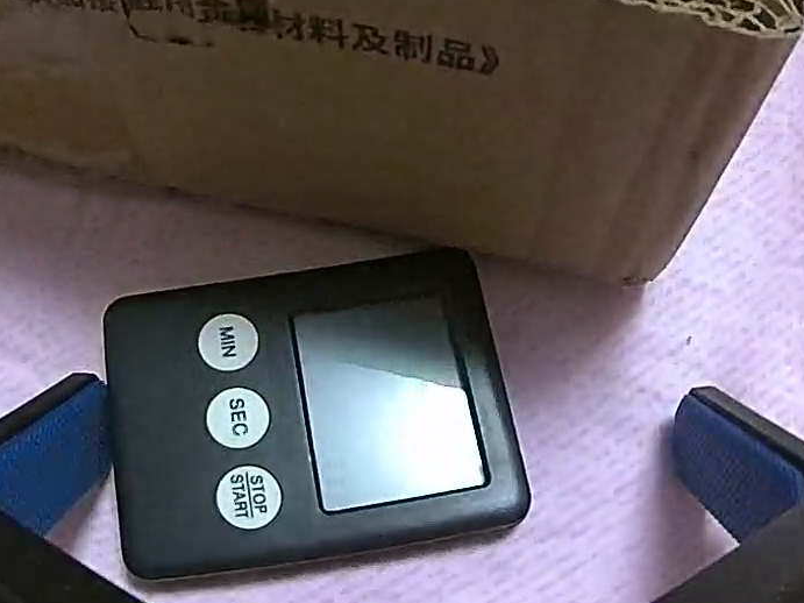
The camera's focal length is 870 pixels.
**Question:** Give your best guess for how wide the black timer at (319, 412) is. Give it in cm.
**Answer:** Approximately 6.8cm

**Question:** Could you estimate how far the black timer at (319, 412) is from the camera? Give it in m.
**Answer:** Approximately 0.142m

